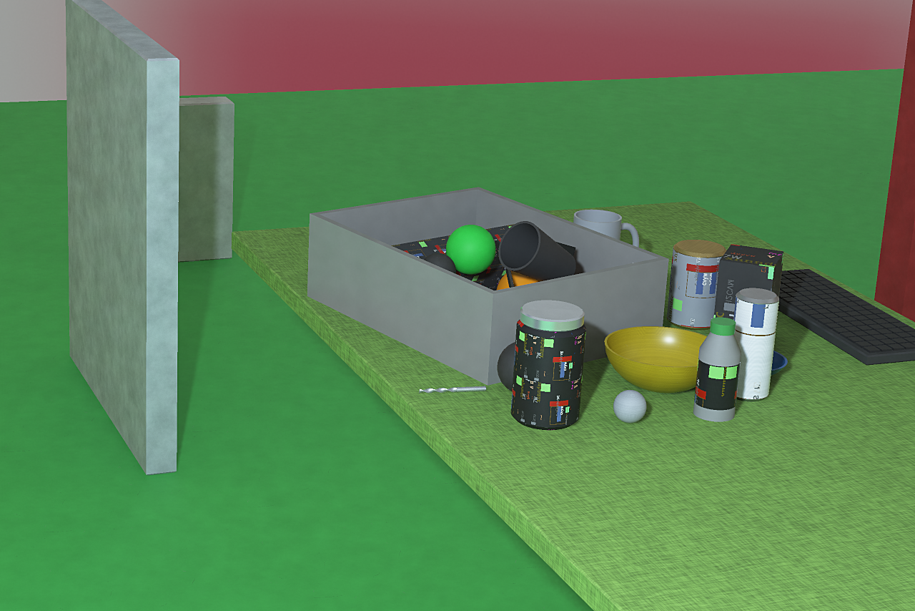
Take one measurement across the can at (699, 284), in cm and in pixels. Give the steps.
Actual size: about 6.4 cm
Edge pixels: (670, 279), (716, 288)
Size in pixels = sqrt((716 - 670)^2 + (288 - 279)^2) = 47 px
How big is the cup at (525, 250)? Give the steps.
Actual size: about 8.9 cm
Edge pixels: (505, 234), (557, 277)
Size in pixels = sqrt((557 - 505)^2 + (277 - 234)^2) = 67 px
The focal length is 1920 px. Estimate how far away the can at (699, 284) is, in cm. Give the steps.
Distance from the camera = focal length * actual size / size in pixels = 1920 * 6.4 / 47 = 261.4 cm
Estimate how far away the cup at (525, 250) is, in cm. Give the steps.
Distance from the camera = focal length * actual size / size in pixels = 1920 * 8.9 / 67 = 255.0 cm
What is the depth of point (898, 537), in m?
2.035
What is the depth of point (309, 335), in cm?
460.2
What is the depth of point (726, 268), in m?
2.535
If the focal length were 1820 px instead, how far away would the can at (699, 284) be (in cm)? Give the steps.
Distance from the camera = focal length * actual size / size in pixels = 1820 * 6.4 / 47 = 247.8 cm
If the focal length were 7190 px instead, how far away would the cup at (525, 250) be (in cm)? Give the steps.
Distance from the camera = focal length * actual size / size in pixels = 7190 * 8.9 / 67 = 955.1 cm
